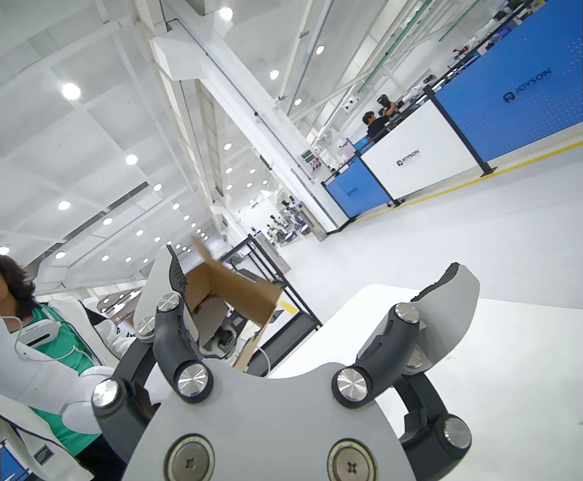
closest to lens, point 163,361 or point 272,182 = point 163,361
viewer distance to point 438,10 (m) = 3.56
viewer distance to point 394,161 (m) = 2.92
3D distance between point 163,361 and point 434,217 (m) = 2.76
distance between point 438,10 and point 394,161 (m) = 3.42
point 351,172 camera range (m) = 3.65
